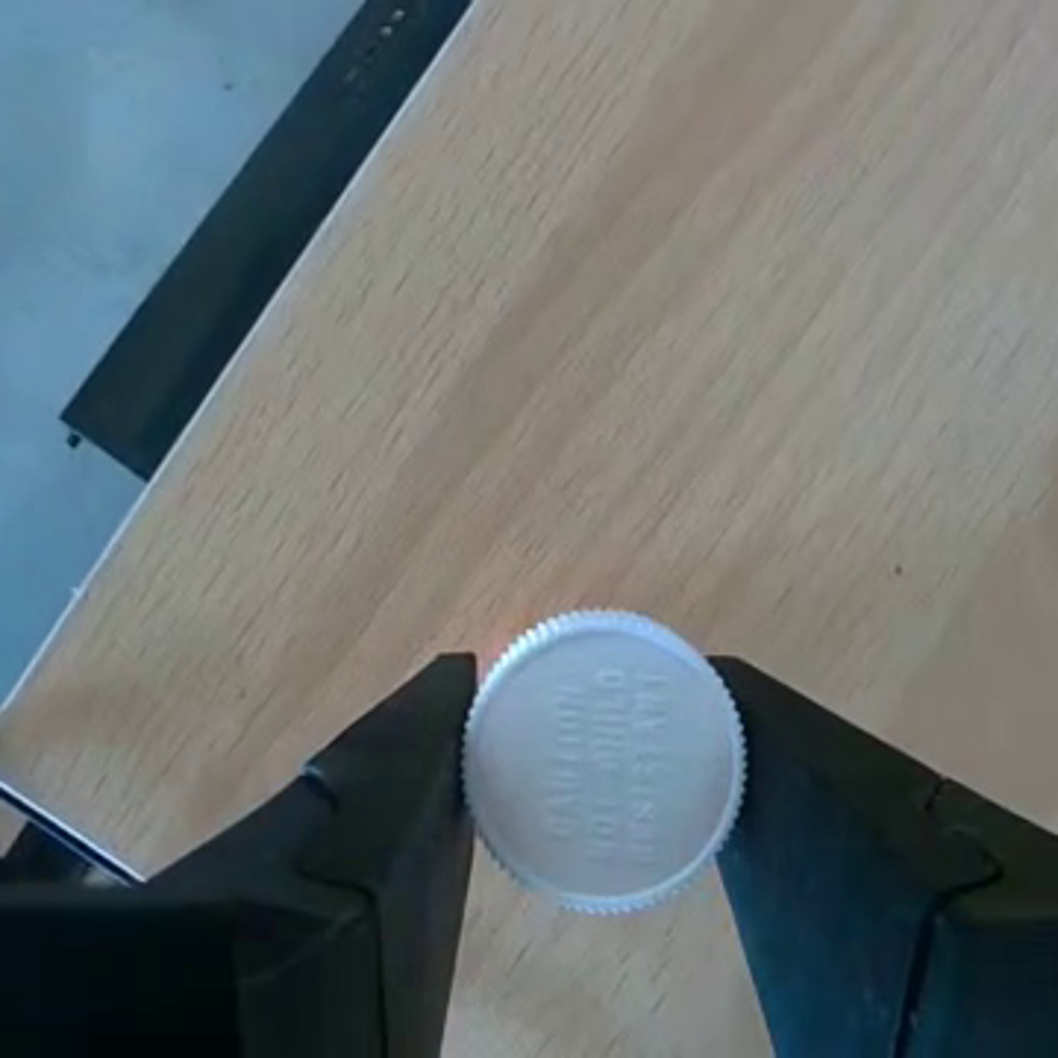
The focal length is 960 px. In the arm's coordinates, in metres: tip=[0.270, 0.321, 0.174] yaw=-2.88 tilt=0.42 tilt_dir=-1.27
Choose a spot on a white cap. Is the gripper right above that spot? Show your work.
White cap: at (601, 756)
Spot straight below the gripper: (605, 703)
Gap right in the image ≈ -0.002 m
Gap up in the image ≈ -0.001 m
Image right, in the arm's axes = (cos(yaw), sin(yaw)) = (cos(-2.88), sin(-2.88)) = (-0.966, -0.259)
Image up, in the arm's axes = (-sin(yaw), cos(yaw)) = (0.259, -0.966)
Move = gap right · image right + gap up · image up = -0.002 · (-0.966, -0.259) + (-0.001) · (0.259, -0.966) = (0.002, 0.001) m
Goal = tip + move = (0.270, 0.321) + (0.002, 0.001) = (0.272, 0.322) m
Distance to move = √(0.002² + 0.001²) = 0.002 m
Lined up (within 0.02 m)? 0.002 < 0.02, so yes
